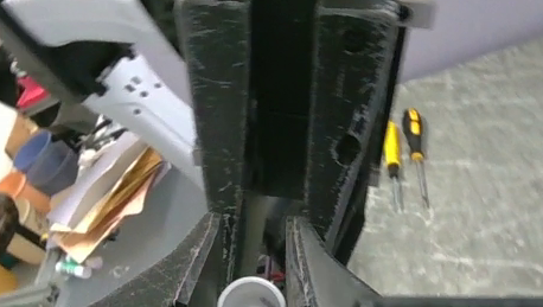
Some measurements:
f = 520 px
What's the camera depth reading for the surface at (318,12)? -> Approx. 141 millimeters
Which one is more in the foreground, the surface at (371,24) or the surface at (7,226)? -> The surface at (371,24)
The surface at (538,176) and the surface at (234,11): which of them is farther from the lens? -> The surface at (538,176)
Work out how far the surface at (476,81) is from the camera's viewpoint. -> Approx. 719 millimeters
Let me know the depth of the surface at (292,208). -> Approx. 185 millimeters
